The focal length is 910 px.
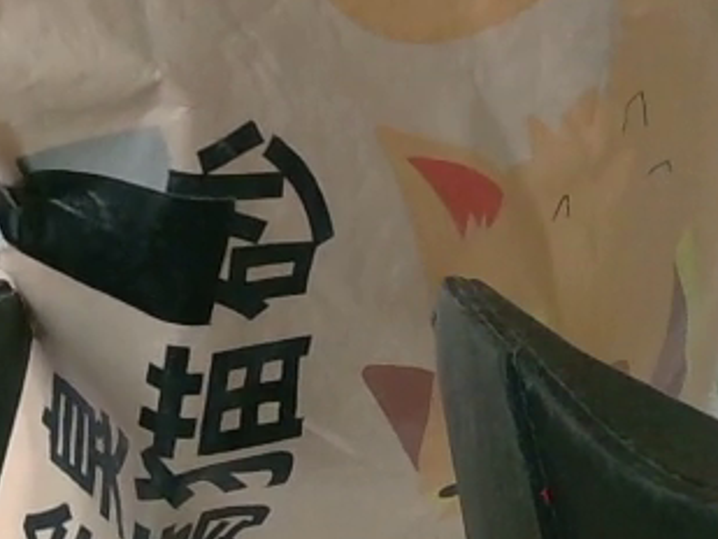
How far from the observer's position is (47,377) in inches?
5.32

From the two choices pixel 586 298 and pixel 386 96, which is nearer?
pixel 386 96

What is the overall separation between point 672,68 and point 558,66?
40 mm

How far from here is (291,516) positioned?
0.154 metres

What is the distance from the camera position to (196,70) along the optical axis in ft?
0.399

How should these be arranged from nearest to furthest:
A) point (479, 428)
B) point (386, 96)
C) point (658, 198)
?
point (479, 428) → point (386, 96) → point (658, 198)

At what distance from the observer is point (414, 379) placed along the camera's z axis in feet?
0.512

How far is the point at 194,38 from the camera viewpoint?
12.1cm

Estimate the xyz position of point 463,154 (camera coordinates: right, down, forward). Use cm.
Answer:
(1.8, -2.0, 15.6)

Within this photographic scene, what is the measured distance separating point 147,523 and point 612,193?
0.354 ft

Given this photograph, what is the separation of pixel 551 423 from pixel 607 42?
10.3 centimetres

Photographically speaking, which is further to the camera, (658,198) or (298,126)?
(658,198)

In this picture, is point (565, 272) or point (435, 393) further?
point (565, 272)

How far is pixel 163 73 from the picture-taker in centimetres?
11.9

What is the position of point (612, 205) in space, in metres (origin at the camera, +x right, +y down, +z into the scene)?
(0.050, -0.013, 0.186)

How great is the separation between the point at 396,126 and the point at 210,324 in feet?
0.144

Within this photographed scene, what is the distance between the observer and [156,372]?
0.130 metres

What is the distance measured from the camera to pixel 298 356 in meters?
0.142

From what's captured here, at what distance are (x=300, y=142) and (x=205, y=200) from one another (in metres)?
0.018

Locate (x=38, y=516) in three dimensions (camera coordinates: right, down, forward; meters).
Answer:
(-0.050, 0.039, 0.142)

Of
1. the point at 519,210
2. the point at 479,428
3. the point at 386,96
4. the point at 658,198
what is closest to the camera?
the point at 479,428

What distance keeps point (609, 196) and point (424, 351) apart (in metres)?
0.056

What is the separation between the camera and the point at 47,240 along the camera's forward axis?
12.5 centimetres
